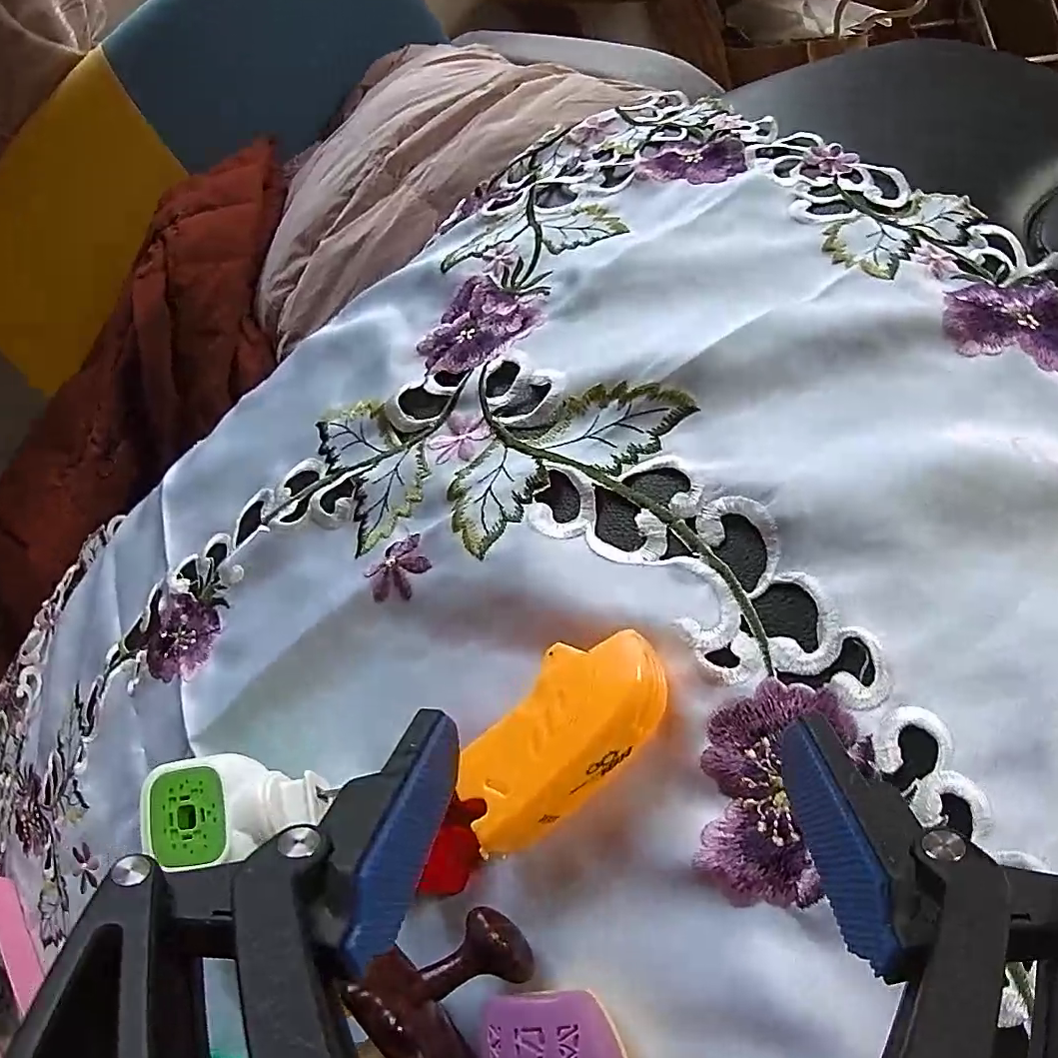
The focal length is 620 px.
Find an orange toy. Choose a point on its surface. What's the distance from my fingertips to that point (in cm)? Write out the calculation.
Where the fingertips would meet: at (621, 726), depth: about 12.9 cm
Orange toy: at (566, 754), depth: about 14.9 cm
Forward = object depth - fingertip depth = 14.9 - 12.9 = 2.0 cm
Right of the fingertips: about -1.4 cm
Down from the fingertips: about 1.3 cm
Straight-line distance = sqrt(forward^2 + right^2 + down^2) = sqrt(2.0^2 + (-1.4)^2 + 1.3^2) = 2.8 cm
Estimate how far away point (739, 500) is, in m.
0.190
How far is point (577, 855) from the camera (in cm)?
15.9
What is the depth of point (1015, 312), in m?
0.185
